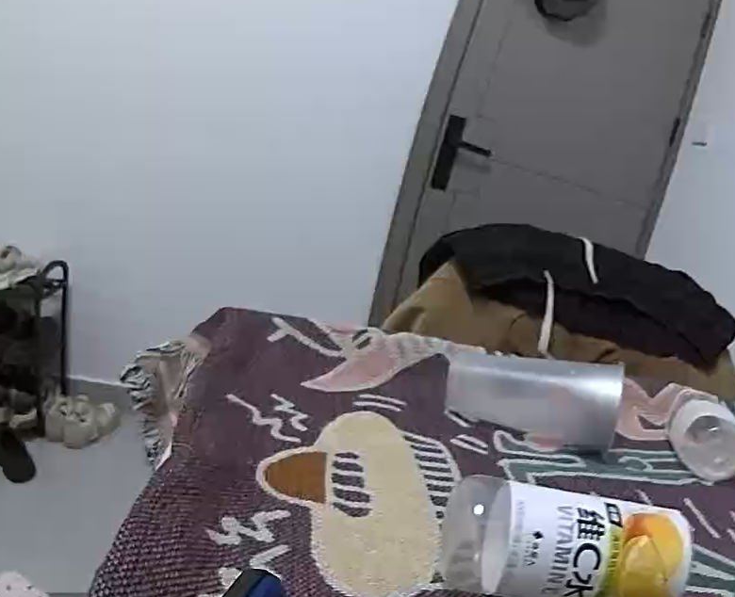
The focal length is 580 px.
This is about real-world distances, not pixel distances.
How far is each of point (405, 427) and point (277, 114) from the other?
1440 mm

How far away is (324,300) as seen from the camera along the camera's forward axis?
1864 mm

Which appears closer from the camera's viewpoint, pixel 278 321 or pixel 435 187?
pixel 278 321

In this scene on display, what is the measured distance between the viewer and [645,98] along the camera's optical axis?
5.758 ft

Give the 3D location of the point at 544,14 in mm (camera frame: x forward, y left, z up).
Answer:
(1662, -498, 940)

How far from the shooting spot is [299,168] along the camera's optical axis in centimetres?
175.2

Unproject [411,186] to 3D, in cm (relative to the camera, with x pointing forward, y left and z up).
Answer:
(178.4, -12.4, 34.6)

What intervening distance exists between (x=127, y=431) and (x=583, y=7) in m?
1.965

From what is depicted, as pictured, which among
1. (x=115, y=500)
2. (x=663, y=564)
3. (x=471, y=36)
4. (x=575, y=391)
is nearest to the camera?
(x=663, y=564)

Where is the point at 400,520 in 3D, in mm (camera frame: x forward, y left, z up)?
(335, -16, -133)

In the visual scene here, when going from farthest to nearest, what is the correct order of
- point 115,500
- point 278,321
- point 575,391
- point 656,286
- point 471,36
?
point 471,36, point 115,500, point 656,286, point 278,321, point 575,391

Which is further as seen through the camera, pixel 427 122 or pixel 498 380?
pixel 427 122

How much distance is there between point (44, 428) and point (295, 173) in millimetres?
1110

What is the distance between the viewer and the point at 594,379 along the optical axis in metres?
0.461

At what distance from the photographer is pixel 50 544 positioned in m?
1.201

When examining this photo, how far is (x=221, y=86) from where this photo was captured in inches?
65.55

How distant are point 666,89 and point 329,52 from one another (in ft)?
3.727

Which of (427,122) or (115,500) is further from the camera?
(427,122)

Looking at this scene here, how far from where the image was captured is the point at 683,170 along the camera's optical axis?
1752 millimetres

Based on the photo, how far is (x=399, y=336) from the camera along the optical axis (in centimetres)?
57.1

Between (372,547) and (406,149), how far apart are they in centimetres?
158.0

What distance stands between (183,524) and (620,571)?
219 millimetres

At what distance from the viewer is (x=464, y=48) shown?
1.680 meters
